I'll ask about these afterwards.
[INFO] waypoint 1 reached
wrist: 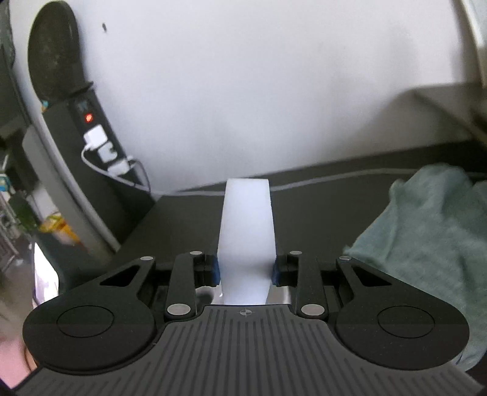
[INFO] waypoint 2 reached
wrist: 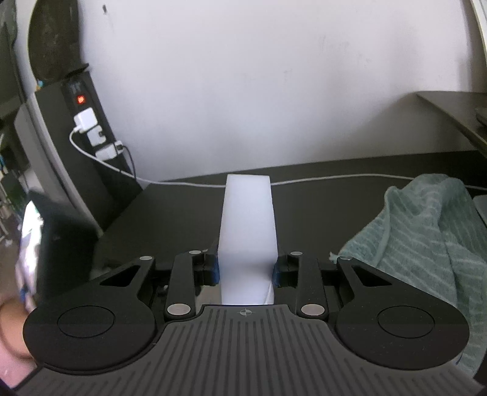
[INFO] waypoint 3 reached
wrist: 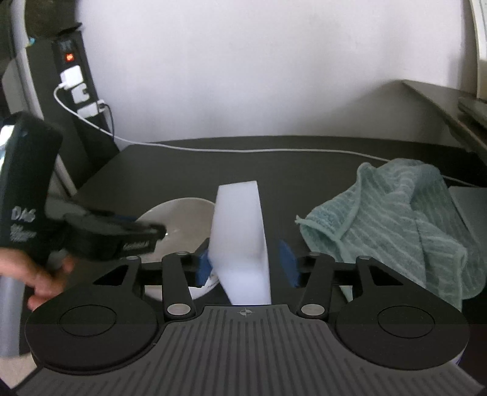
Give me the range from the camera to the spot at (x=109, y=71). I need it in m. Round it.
0.52
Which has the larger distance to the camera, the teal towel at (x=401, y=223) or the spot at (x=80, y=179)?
spot at (x=80, y=179)
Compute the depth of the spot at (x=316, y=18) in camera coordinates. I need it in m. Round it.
0.33
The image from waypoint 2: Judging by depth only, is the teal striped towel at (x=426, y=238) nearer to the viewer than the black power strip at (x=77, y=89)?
Yes
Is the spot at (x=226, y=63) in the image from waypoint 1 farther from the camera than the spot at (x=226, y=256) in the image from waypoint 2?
Yes
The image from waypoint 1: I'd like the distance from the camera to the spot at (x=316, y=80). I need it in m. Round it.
0.41
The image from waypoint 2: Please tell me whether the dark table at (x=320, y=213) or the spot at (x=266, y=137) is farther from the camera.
spot at (x=266, y=137)
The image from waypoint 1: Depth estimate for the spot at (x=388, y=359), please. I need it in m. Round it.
0.03
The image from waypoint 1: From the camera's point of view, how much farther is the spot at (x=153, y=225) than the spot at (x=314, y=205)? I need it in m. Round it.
0.16
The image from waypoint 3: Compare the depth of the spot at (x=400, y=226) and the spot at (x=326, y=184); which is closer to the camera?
spot at (x=400, y=226)
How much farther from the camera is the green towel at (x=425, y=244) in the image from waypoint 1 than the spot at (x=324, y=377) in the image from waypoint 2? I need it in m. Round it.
0.17
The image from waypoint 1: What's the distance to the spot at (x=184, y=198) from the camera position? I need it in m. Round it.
0.60
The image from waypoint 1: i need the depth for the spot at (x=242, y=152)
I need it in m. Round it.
0.57
